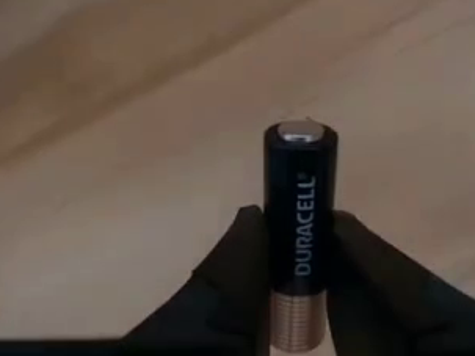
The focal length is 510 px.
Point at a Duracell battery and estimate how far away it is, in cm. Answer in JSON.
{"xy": [300, 225], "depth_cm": 8.8}
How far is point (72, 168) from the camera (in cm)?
16.4
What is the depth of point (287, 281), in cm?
9.0
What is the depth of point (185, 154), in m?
0.16
